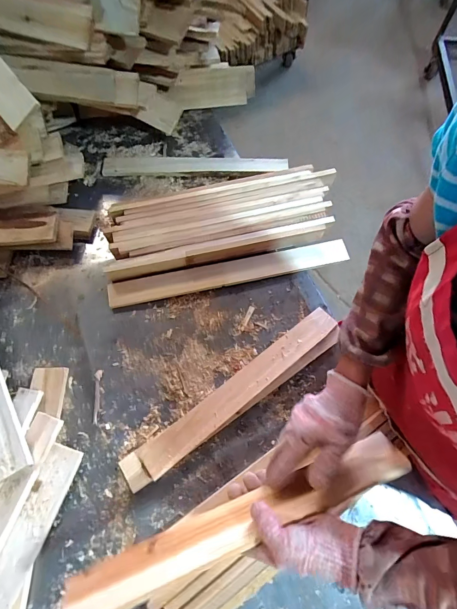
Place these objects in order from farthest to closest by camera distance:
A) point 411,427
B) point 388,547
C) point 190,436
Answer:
point 190,436 → point 411,427 → point 388,547

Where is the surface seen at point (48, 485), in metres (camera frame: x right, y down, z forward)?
(-0.313, 0.314, 0.553)

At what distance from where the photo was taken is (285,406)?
2.051 ft

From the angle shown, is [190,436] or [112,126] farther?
[112,126]

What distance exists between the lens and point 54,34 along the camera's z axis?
690mm

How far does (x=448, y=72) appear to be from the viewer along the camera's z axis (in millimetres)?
1625

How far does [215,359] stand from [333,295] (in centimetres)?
89.7

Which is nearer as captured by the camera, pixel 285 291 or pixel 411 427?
pixel 411 427

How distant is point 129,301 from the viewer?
27.68 inches

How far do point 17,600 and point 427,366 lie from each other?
67.9 centimetres

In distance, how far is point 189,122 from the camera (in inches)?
35.36

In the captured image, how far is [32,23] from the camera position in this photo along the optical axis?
69.7 cm

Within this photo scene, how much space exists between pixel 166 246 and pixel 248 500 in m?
0.51

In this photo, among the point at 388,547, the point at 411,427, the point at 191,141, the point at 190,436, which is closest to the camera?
the point at 388,547

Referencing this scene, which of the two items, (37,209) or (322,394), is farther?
(37,209)

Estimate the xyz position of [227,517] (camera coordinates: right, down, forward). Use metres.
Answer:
(-0.001, 0.288, 0.430)

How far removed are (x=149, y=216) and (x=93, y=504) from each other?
58.8cm

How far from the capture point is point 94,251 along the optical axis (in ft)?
2.51

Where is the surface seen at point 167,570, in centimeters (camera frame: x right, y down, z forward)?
(-7.5, 32.7, 39.2)

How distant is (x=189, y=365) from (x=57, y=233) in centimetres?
43.1

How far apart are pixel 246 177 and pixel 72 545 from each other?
81.6cm

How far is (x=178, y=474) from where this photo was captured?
22.87 inches

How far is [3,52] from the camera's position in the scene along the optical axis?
70.3cm
